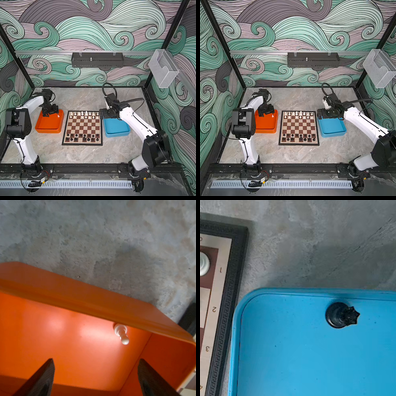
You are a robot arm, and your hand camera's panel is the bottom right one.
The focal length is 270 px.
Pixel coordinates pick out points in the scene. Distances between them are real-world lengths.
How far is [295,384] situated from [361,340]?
62mm

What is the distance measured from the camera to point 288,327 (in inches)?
9.03

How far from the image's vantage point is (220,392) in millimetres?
214

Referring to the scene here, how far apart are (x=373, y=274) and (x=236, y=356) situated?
129 mm

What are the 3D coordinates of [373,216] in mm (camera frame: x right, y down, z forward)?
(57, -60, 246)

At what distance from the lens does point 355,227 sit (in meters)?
0.244

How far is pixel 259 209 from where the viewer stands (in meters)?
0.237

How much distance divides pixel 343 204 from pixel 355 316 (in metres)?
0.096

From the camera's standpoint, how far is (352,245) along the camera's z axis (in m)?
0.242

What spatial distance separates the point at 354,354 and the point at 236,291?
107 mm

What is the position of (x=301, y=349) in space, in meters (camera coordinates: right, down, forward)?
(0.001, 0.041, 0.229)

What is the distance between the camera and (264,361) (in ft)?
0.739

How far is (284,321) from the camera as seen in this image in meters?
0.229

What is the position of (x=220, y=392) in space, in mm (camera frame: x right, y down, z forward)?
(-65, 75, 215)

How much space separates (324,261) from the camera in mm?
239

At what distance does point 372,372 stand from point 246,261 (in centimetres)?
13.4

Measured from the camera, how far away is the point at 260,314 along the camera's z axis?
0.745 ft
